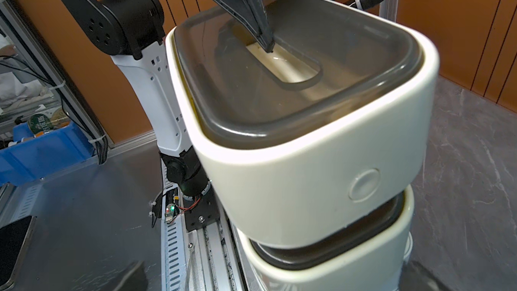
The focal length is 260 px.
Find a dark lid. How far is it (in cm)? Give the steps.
Pixel: (344, 56)
Opposite edges: (190, 95), (395, 25)
Span in pixels = √((395 - 190)² + (95 - 25)²) = 217 px
Physical span ≈ 10.4 cm
Distance from the camera = focal length · physical span / span in pixels = 260 · 10.4 / 217 = 12.5 cm
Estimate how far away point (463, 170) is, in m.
0.528
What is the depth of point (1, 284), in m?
0.497
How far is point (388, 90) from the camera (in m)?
0.094
